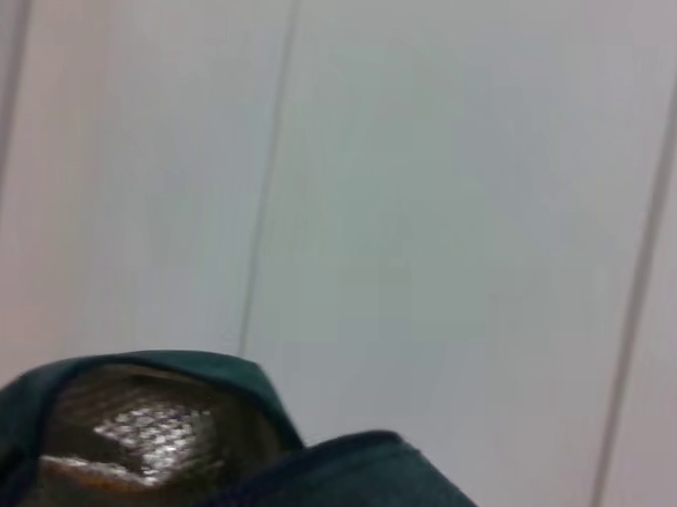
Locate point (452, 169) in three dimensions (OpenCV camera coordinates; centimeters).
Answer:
(8.1, -6.0, 49.8)

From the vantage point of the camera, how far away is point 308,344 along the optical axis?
59.4 centimetres

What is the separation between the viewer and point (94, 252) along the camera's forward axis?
86.9cm

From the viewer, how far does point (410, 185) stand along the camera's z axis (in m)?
0.523

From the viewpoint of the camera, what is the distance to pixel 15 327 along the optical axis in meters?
1.040

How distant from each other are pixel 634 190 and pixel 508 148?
0.089 metres

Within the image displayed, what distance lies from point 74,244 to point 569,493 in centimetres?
69.1

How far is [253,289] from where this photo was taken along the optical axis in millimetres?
646

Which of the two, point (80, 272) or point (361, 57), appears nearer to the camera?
point (361, 57)

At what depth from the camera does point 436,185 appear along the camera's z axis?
0.507 meters

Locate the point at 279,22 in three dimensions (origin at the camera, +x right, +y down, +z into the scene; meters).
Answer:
(-0.053, -0.210, 0.639)

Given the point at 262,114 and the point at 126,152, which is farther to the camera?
the point at 126,152

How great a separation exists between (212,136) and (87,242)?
0.280 metres

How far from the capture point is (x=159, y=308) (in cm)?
75.5

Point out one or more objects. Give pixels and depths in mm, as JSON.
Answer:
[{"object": "pale panelled wall", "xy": [431, 203], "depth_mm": 510}]

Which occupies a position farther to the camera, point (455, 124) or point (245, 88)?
point (245, 88)

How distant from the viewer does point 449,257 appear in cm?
49.8

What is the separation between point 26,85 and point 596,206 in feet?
2.940
